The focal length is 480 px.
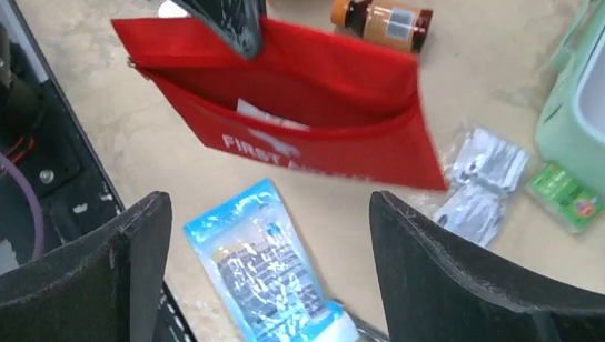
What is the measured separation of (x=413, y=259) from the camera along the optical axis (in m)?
0.107

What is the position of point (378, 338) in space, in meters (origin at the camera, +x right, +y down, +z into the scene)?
(0.063, 0.140, 0.415)

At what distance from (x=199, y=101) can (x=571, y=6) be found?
43.1cm

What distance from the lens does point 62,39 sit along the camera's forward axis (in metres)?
0.548

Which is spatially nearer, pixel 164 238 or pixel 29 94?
pixel 164 238

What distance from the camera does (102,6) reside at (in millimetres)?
559

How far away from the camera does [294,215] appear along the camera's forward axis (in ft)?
1.506

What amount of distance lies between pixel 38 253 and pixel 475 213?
40.7cm

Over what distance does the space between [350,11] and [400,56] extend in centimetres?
30.5

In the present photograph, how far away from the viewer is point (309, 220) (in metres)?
0.456

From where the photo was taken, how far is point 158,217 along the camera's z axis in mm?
128

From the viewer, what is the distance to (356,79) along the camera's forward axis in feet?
0.744

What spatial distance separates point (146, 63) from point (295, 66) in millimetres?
94

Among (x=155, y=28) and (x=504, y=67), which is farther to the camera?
(x=504, y=67)

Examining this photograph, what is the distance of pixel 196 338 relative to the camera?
1.408 feet

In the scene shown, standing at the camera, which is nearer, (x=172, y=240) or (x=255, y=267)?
(x=255, y=267)

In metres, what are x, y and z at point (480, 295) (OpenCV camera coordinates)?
(0.026, 0.018, 0.074)

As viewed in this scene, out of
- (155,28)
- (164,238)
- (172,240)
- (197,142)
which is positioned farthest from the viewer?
(197,142)

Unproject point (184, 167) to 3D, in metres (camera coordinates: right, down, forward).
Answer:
(-0.120, -0.004, 0.483)

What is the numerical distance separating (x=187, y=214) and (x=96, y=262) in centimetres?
38.7

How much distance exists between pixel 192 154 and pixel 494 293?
0.437 metres

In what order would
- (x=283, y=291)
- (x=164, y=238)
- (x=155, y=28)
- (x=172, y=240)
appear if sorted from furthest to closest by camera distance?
(x=172, y=240) → (x=283, y=291) → (x=155, y=28) → (x=164, y=238)

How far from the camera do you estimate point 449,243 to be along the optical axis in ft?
0.332
